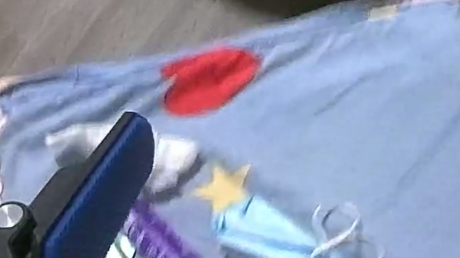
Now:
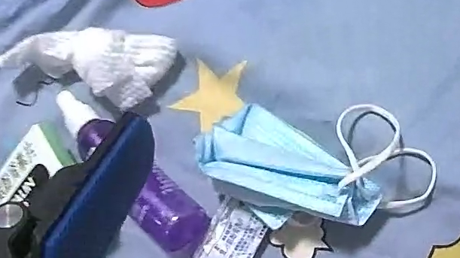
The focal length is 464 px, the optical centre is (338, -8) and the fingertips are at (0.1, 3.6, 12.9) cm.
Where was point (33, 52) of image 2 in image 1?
[79, 139]
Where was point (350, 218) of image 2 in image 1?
out of view
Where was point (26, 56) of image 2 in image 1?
[72, 140]
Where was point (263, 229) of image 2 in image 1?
out of view
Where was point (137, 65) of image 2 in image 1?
[167, 161]
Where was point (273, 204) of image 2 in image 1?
out of view
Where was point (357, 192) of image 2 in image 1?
out of view
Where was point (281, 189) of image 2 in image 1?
[270, 254]
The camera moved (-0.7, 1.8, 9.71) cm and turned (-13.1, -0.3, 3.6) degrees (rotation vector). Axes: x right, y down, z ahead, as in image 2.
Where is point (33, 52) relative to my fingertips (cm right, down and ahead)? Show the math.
Same point in image 1: (79, 139)
Lens distortion: too large to triangulate
Depth by eye ≈ 26.4 cm
Right of the camera ≈ -20.8 cm
Down from the camera ≈ 4.1 cm
From the fingertips = (right, down, depth) − fingertips = (-20.8, 4.1, 26.4) − (0.1, 3.6, 12.9) = (-20.9, 0.5, 13.5) cm
Would the fingertips close on that exact spot? no
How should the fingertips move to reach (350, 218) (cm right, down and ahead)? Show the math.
Same point in image 1: out of view, so can't triangulate
Depth by eye ≈ 18.7 cm
Right of the camera ≈ 0.5 cm
Down from the camera ≈ 10.0 cm
From the fingertips = (right, down, depth) − fingertips = (0.5, 10.0, 18.7) − (0.1, 3.6, 12.9) = (0.4, 6.4, 5.8) cm
Would the fingertips close on that exact spot? no
